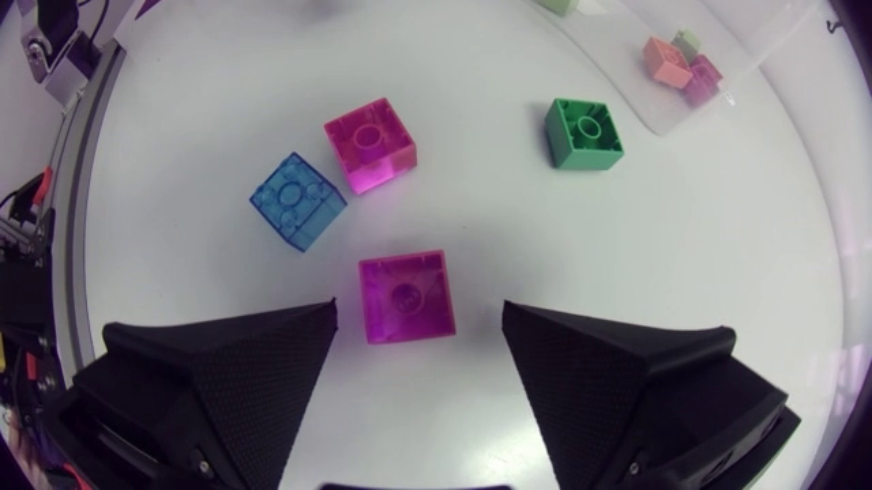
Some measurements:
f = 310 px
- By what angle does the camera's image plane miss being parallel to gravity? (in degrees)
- 76 degrees
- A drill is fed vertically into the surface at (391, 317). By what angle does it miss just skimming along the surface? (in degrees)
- 88 degrees
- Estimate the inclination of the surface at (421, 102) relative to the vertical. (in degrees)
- 90 degrees
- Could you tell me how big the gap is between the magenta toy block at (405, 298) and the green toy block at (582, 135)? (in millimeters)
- 71 mm
